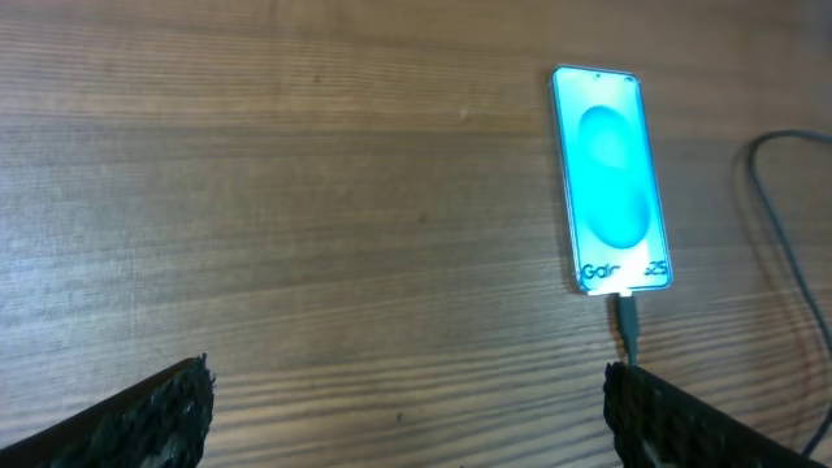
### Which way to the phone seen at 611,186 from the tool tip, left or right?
right

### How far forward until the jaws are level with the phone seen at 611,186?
18.3 centimeters

